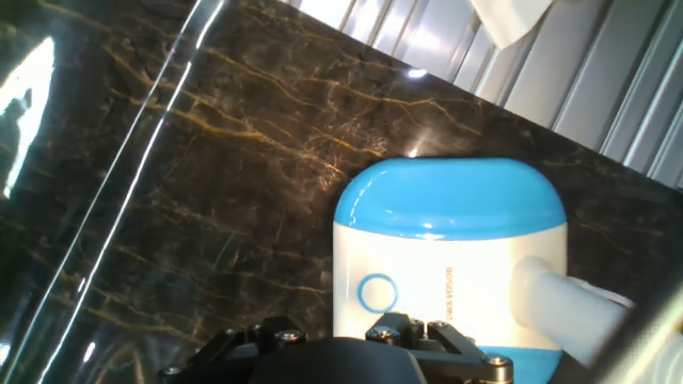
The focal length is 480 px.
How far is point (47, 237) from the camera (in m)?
0.330
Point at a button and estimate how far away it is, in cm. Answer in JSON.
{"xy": [378, 292], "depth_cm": 31.5}
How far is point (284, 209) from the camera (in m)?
0.338
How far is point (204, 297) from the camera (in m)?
0.337
